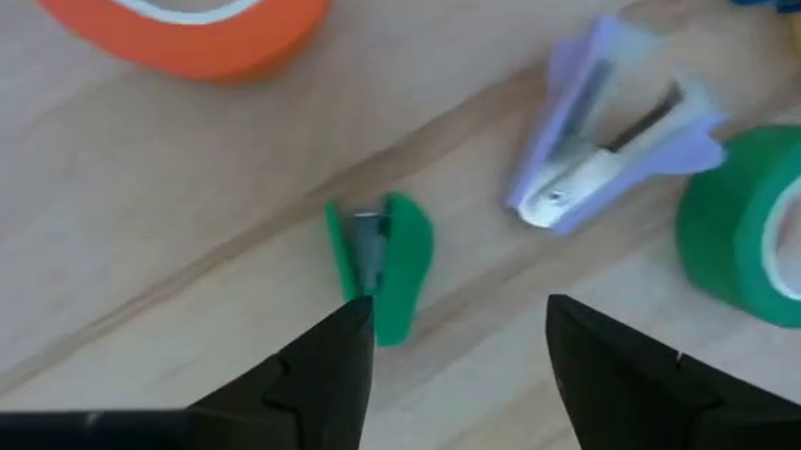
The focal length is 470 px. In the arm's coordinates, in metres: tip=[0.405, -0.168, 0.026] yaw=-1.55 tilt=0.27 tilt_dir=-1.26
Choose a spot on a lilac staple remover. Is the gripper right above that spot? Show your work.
Lilac staple remover: pixel (560, 189)
Spot straight below the gripper: (425, 270)
Offset right in the image ≈ 0.034 m
Offset up in the image ≈ 0.025 m
Image right, in the arm's axes = (cos(yaw), sin(yaw)) = (cos(-1.55), sin(-1.55)) = (0.021, -1.000)
Image up, in the arm's axes = (-sin(yaw), cos(yaw)) = (1.000, 0.021)
Move = offset right · image right + offset up · image up = 0.034 · (0.021, -1.000) + 0.025 · (1.000, 0.021) = (0.026, -0.033) m
Target = tip + move = (0.405, -0.168) + (0.026, -0.033) = (0.431, -0.201) m
Distance to move = √(0.026² + (-0.033)²) = 0.042 m
Lined up (within 0.02 m)? 0.042 ≥ 0.02, so no
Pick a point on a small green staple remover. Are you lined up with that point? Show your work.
Small green staple remover: pixel (379, 260)
Spot straight below the gripper: (425, 270)
Offset right in the image ≈ -0.017 m
Offset up in the image ≈ 0.009 m
Image right, in the arm's axes = (cos(yaw), sin(yaw)) = (cos(-1.55), sin(-1.55)) = (0.021, -1.000)
Image up, in the arm's axes = (-sin(yaw), cos(yaw)) = (1.000, 0.021)
Move = offset right · image right + offset up · image up = -0.017 · (0.021, -1.000) + 0.009 · (1.000, 0.021) = (0.009, 0.017) m
Target = tip + move = (0.405, -0.168) + (0.009, 0.017) = (0.414, -0.151) m
Distance to move = √(0.009² + 0.017²) = 0.019 m
Lined up (within 0.02 m)? 0.019 < 0.02, so yes
